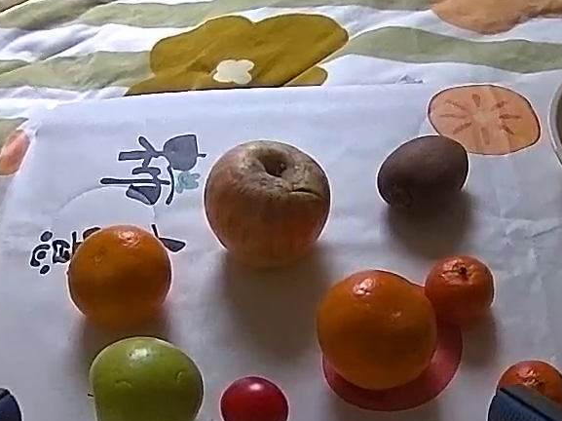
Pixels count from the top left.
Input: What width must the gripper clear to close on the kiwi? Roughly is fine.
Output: About 58 millimeters
